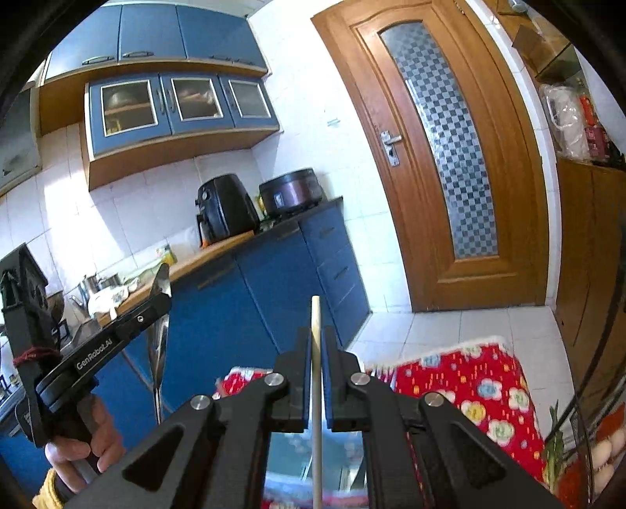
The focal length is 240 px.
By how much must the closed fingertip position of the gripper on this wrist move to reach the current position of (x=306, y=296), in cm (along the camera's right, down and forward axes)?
(-3.6, 7.4, 93.5)

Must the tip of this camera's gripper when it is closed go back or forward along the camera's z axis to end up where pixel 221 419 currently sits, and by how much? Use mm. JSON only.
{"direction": "back", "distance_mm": 70}

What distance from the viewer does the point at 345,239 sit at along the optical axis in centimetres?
136.6

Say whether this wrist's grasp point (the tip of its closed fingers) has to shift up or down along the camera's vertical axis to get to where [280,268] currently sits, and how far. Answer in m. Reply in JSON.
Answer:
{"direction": "up", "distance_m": 0.051}

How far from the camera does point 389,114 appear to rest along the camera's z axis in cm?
95.0

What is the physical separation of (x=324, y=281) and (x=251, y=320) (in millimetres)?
467

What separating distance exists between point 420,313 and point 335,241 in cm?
68.8

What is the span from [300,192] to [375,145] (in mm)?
455

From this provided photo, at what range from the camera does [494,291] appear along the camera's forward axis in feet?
3.416

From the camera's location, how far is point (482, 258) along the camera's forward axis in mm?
1025

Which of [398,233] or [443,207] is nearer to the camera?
[443,207]

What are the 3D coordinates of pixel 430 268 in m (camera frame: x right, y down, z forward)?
(0.636, -0.022, 1.207)

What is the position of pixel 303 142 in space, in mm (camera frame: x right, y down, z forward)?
(-63, -769, 1282)

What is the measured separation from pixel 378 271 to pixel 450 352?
1120 millimetres

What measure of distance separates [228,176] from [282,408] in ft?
3.520

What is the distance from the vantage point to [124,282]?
0.746 m

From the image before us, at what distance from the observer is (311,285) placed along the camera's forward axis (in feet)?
3.605

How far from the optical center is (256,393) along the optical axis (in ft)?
0.223

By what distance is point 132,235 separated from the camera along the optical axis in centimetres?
88.1

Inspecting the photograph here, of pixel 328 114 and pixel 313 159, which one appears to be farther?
pixel 313 159

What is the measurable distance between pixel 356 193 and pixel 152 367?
50.62 inches

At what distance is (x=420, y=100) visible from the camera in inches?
33.02

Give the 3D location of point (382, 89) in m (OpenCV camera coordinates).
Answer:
(0.338, -0.893, 0.891)

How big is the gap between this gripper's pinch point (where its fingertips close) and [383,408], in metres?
0.071

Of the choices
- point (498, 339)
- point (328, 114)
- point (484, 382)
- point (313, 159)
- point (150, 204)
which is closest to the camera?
point (484, 382)

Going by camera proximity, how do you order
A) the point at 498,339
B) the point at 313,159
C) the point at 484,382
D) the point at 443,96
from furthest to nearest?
the point at 313,159 > the point at 443,96 > the point at 498,339 > the point at 484,382

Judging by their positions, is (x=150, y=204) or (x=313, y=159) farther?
(x=313, y=159)
